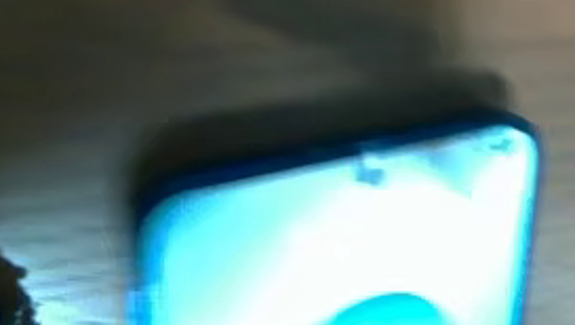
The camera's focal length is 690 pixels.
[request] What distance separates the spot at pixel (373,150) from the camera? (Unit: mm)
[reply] ~109mm
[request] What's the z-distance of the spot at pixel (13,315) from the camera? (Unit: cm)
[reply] ~9cm
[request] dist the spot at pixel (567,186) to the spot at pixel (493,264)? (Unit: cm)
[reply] ~3cm
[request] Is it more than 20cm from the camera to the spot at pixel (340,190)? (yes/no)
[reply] No
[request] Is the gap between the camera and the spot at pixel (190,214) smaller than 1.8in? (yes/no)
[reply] No
